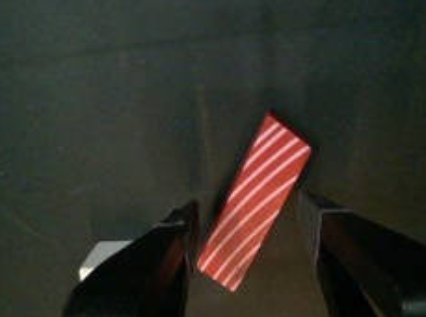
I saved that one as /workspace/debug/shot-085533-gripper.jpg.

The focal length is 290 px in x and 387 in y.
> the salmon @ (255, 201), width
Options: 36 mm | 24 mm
24 mm
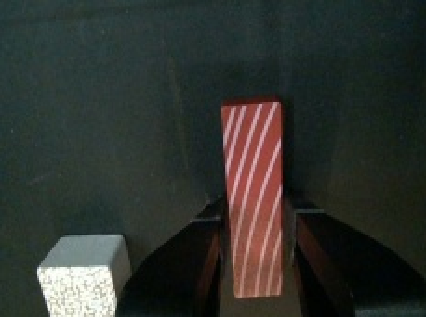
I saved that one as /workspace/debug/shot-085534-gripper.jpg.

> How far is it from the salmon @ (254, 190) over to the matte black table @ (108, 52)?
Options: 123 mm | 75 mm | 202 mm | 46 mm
75 mm
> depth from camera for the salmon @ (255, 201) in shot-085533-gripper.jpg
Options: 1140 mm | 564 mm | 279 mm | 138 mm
138 mm
